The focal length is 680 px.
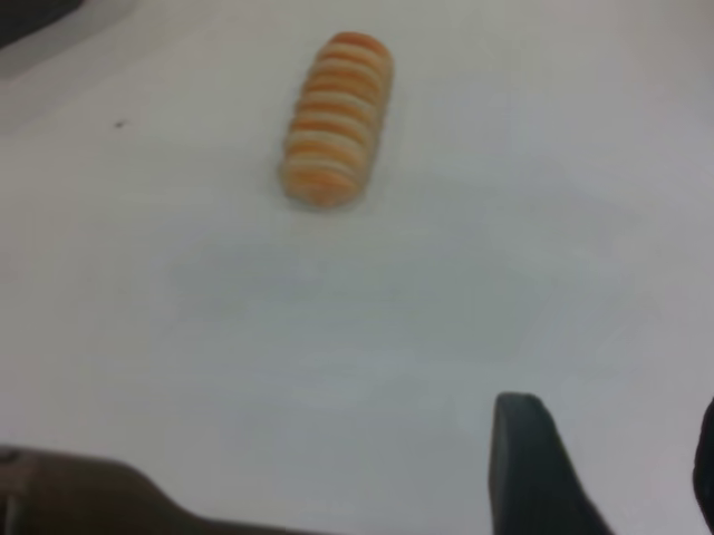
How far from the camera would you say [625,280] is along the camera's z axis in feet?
1.519

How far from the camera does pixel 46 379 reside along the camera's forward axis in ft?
1.397

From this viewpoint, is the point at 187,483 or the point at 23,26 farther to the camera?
the point at 23,26

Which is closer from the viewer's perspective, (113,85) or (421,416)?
(421,416)

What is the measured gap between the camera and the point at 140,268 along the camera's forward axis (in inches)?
18.12

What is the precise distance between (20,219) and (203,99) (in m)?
0.158

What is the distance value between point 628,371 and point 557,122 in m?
0.198

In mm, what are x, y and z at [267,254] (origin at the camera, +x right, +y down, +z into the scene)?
(-58, -13, 466)

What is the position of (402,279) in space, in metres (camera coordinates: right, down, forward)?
(0.035, 0.004, 0.460)

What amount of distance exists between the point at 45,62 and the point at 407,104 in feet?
0.933

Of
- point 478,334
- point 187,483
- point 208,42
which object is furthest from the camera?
point 208,42

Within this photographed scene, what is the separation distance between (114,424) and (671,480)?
33.5 cm

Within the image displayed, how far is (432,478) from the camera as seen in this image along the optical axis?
1.327ft

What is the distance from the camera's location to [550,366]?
436 millimetres

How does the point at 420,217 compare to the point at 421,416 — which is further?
the point at 420,217

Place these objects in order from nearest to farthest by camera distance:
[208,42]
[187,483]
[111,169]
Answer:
[187,483] → [111,169] → [208,42]

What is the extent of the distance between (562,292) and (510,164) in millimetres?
106

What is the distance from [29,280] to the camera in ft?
1.492

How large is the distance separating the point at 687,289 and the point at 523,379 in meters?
0.134

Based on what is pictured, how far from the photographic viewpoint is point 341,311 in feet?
1.472

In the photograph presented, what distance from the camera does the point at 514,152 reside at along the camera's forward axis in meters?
0.507

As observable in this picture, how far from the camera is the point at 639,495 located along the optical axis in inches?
15.86

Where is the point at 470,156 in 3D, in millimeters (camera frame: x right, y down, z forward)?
(89, -87, 505)
